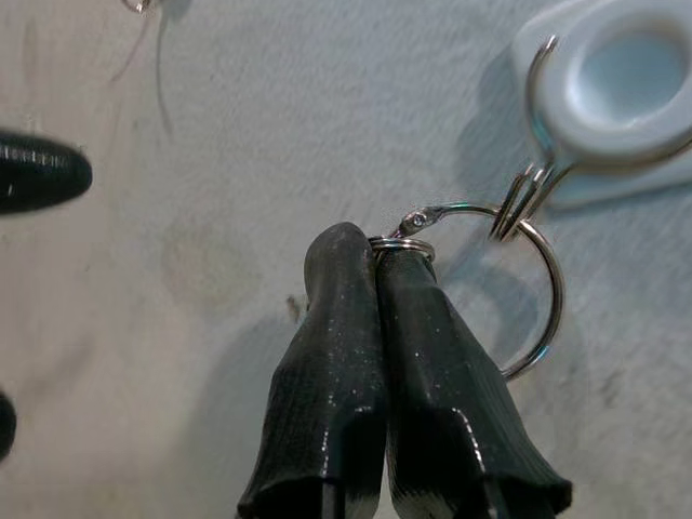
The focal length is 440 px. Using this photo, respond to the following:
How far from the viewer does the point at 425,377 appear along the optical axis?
0.06 meters

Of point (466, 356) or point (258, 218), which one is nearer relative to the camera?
point (466, 356)

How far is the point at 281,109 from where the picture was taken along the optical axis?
5.97 inches

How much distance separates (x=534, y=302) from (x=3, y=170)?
136 mm

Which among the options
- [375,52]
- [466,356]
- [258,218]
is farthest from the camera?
[258,218]

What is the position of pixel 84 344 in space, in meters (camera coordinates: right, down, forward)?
(-0.193, 0.066, 0.320)

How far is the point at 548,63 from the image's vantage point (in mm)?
86

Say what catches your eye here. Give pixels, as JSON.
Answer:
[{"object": "silver key ring", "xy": [537, 277]}, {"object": "wire prong", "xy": [521, 200]}]

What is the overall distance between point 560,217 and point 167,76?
0.20 m

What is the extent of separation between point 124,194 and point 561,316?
0.807 ft

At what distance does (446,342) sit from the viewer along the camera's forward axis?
6.8 centimetres

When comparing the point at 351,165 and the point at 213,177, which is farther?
the point at 213,177

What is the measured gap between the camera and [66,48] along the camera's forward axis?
13.52 inches

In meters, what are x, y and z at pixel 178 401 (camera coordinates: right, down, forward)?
(-0.081, 0.072, 0.211)

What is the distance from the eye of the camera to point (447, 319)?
0.253 ft

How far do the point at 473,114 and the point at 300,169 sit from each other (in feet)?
0.21

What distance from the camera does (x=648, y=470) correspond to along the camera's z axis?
0.09m

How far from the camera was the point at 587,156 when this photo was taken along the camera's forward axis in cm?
8.4
